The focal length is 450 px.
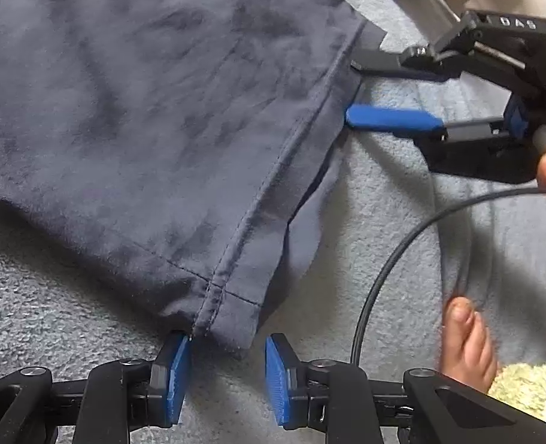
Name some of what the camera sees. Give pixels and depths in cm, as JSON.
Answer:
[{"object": "dark garment", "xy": [83, 72], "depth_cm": 16.1}]

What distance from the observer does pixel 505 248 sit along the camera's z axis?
345mm

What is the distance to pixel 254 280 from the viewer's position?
0.544ft

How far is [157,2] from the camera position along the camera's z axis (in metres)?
0.197

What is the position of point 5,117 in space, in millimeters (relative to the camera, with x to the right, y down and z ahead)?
(-95, -39, 138)

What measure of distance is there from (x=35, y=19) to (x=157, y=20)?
0.194 feet

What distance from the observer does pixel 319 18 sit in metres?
0.273

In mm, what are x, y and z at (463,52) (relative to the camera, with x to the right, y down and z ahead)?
(86, -76, 178)

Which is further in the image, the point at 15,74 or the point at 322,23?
the point at 322,23

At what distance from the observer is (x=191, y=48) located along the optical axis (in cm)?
19.8

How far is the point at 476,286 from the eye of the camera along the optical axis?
30.3 cm

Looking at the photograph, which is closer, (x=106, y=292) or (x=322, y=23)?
(x=106, y=292)

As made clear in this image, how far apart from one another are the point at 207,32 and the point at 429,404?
0.192 metres

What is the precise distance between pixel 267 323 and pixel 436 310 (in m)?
0.125

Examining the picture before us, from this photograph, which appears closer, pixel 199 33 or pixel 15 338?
pixel 15 338

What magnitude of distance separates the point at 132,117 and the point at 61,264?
0.210 ft

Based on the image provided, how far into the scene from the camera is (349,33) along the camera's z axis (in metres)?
0.287

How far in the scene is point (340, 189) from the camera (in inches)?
9.62
